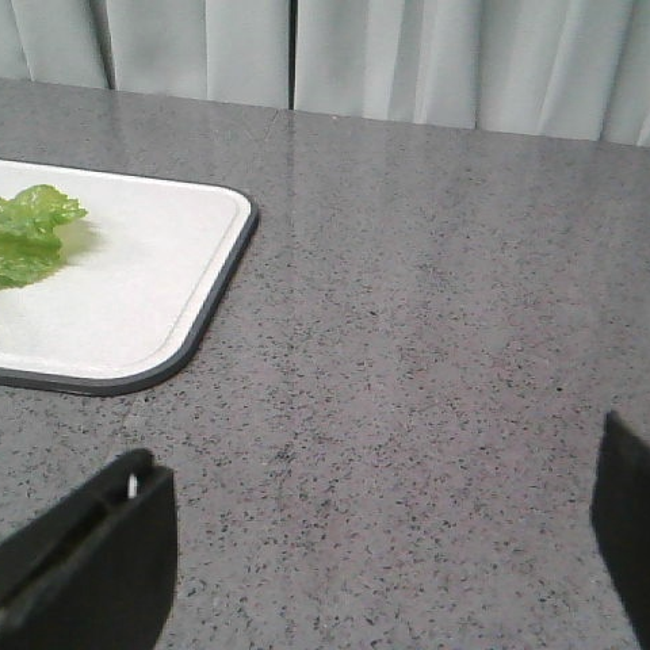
Prompt: How far past the fingertips, in the pointing direction, is the white cutting board at (117, 305)? Measure in cm. Number only.
Response: 28.8

Prompt: How much reach is still needed along the approach axis to get level with the green ruffled lettuce at (0, 247)? Measure in cm. Number only.
Response: 31.2

Prompt: can u tell if the green ruffled lettuce at (0, 247) is left or right of gripper
Response: left

Prompt: Identify whether the white cutting board at (117, 305) is left or right of the gripper in the image.
Response: left

